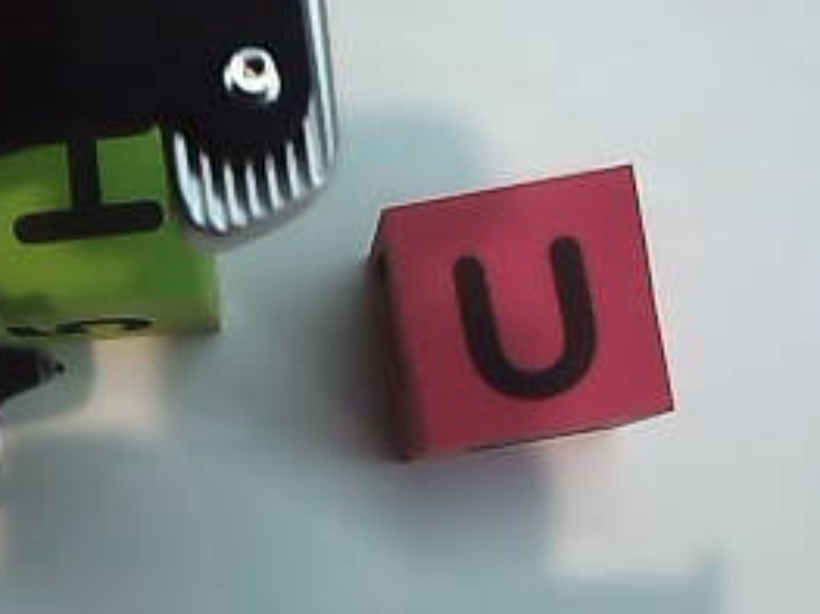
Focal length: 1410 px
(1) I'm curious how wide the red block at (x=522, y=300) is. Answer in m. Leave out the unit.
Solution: 0.052
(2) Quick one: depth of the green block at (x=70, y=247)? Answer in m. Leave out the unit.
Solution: 0.291
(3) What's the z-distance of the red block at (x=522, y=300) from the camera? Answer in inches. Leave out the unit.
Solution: 11.1
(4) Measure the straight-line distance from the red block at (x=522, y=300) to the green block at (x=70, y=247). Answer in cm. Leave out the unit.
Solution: 9.2
